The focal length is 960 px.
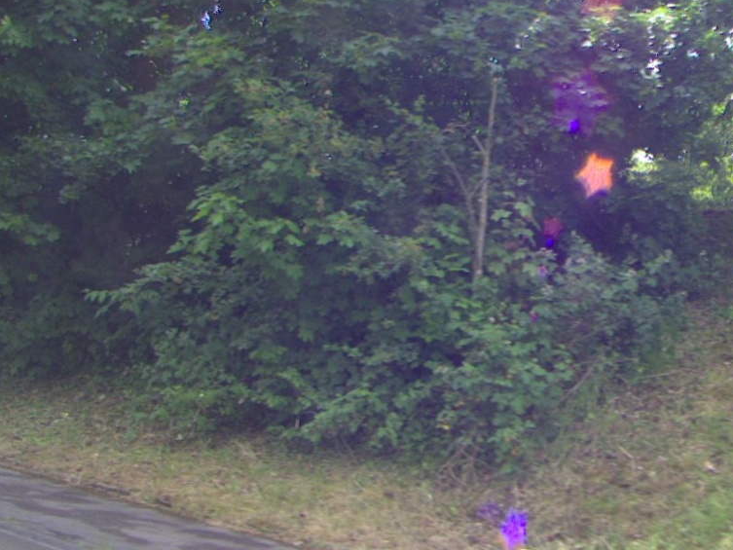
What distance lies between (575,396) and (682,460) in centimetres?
157

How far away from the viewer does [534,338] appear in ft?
27.8

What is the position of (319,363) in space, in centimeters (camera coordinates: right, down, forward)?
(-44, 84, 956)

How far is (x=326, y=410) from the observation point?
29.0ft

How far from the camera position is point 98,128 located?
1163 centimetres

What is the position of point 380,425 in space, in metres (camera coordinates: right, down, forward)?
(0.14, 1.31, 8.68)

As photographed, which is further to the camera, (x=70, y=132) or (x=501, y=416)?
(x=70, y=132)

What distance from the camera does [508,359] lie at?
324 inches

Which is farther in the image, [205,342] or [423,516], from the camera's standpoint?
[205,342]

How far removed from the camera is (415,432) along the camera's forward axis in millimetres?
8439

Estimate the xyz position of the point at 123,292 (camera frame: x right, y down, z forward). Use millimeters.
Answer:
(-2485, 206, 10591)

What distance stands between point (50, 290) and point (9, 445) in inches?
125

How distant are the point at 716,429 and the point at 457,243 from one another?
2851mm

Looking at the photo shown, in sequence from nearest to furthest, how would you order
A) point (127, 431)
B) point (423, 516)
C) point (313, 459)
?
1. point (423, 516)
2. point (313, 459)
3. point (127, 431)

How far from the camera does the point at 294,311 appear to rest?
35.0ft

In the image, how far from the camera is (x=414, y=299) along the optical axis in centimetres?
855

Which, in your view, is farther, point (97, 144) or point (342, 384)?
point (97, 144)

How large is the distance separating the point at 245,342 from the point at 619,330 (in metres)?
3.54

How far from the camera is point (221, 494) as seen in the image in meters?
8.07

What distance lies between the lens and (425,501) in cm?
779

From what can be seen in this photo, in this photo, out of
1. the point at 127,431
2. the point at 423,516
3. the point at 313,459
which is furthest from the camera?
the point at 127,431

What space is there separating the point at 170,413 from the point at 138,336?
2204 mm

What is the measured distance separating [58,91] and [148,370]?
3436mm
